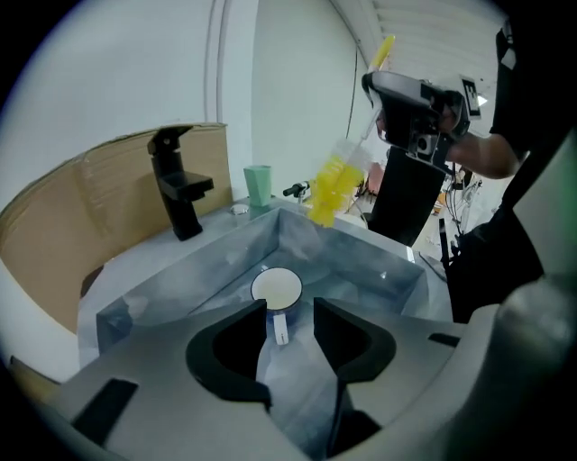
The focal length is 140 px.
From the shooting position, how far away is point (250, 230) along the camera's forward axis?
281mm

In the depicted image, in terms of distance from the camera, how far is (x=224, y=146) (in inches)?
11.19

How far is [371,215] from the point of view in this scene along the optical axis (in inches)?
31.52

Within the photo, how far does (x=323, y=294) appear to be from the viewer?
276 millimetres

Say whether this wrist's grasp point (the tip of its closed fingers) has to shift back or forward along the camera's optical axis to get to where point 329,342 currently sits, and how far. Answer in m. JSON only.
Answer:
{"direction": "back", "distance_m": 0.038}

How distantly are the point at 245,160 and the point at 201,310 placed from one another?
0.399 metres

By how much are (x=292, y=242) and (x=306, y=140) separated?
90.5 cm

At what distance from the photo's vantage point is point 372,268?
0.248 m

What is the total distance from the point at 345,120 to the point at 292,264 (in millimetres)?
1469

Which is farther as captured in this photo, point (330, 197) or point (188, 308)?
point (188, 308)

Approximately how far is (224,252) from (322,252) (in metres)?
0.214

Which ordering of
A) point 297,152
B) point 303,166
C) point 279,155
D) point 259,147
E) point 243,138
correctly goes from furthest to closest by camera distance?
point 303,166, point 297,152, point 279,155, point 259,147, point 243,138

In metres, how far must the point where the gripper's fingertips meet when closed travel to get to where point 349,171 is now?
0.142

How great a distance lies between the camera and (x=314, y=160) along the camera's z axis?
3.558 feet

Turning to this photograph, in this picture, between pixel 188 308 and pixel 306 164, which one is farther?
pixel 306 164

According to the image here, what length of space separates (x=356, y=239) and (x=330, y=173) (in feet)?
0.495

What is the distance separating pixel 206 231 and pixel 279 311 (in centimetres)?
19.4

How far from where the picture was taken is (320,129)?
3.144 ft

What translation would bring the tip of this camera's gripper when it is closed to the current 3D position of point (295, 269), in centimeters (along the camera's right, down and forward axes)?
(1.0, 4.5, 22.5)

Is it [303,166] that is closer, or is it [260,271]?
[260,271]

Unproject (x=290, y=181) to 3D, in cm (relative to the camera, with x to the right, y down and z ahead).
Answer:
(1.8, -36.4, 96.3)

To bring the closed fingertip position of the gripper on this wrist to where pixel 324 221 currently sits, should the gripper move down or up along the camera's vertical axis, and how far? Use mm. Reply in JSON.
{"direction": "up", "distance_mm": 65}

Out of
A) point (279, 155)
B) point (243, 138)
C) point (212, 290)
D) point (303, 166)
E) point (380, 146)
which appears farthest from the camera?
point (380, 146)

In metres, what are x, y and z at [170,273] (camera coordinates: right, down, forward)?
(-0.182, 0.066, 0.167)

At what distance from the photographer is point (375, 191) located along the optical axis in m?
2.170

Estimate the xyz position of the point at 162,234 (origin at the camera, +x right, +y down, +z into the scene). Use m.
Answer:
(-0.260, 0.008, 0.222)

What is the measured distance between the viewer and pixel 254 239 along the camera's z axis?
0.301m
